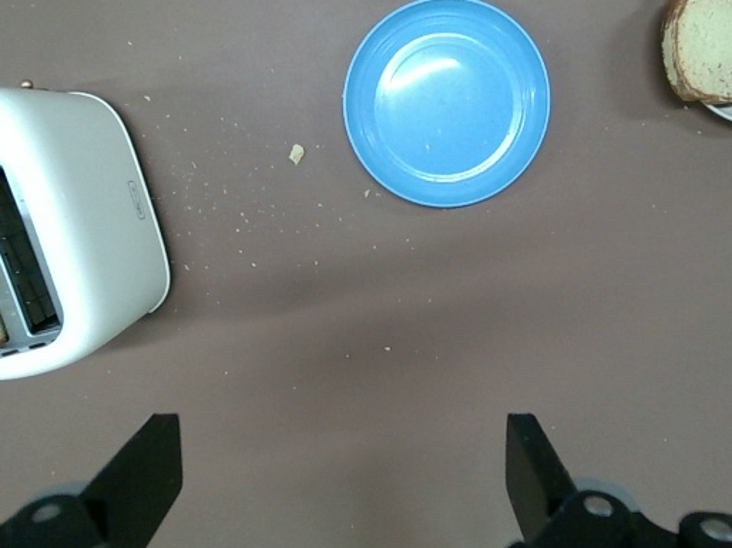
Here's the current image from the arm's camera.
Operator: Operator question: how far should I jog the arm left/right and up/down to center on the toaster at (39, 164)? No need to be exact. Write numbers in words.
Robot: twenty-four centimetres left, eight centimetres up
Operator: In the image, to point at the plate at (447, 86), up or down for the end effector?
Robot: up
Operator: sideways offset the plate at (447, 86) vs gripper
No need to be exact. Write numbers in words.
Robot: eight centimetres right
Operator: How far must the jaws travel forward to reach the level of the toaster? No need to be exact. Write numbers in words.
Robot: twenty-four centimetres
